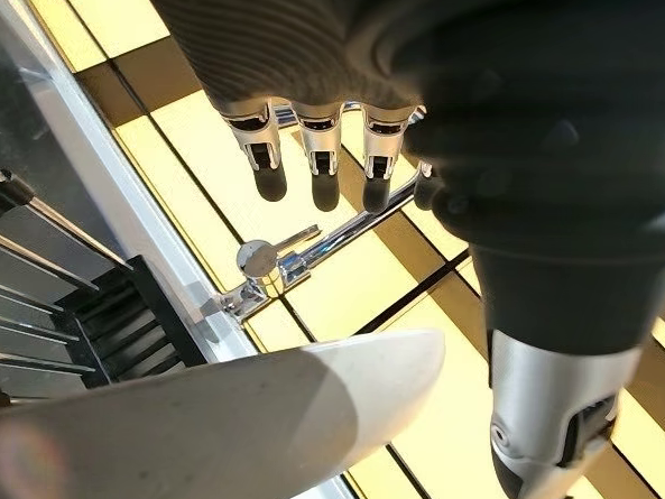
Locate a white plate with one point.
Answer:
(200,435)

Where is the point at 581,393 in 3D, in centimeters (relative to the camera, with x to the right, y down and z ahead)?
(4.9, 2.8, 6.6)

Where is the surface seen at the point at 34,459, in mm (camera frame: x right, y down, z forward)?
(-58, 41, 67)

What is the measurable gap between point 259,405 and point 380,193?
0.423 feet

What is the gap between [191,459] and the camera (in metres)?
0.081

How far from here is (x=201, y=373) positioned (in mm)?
87

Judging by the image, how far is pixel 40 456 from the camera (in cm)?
6.8

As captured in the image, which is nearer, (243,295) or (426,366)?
(426,366)

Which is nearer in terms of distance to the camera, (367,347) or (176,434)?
(176,434)

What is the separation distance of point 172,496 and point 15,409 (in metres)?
0.037

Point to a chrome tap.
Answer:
(268, 261)

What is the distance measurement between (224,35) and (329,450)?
0.355 ft

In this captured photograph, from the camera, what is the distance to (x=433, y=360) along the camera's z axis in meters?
0.139

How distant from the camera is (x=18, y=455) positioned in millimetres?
66

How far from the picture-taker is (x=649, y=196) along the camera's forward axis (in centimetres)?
4.8

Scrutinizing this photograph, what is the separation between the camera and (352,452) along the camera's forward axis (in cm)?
11.1

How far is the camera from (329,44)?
6.4 centimetres

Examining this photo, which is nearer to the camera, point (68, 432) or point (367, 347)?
point (68, 432)
